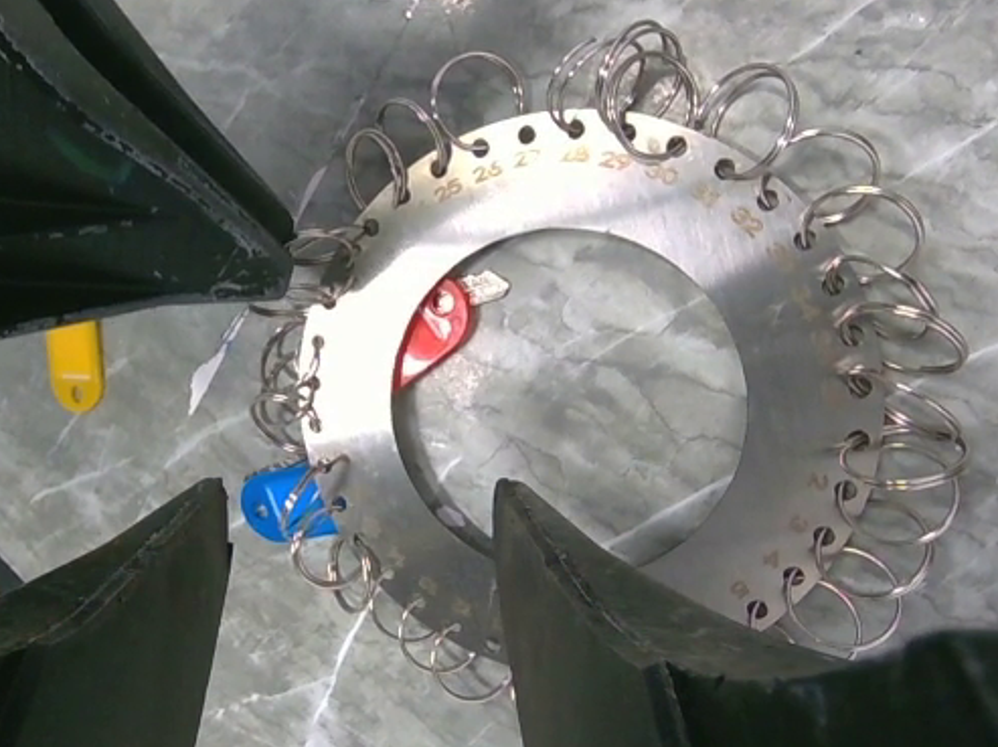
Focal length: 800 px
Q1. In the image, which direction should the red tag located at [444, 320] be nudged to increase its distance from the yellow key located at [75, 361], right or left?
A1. Right.

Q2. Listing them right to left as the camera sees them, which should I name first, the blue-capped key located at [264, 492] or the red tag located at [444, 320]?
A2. The red tag.

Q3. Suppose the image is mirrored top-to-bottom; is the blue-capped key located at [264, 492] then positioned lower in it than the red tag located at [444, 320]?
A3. No.

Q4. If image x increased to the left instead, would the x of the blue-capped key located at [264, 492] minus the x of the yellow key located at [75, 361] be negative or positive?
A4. Negative.

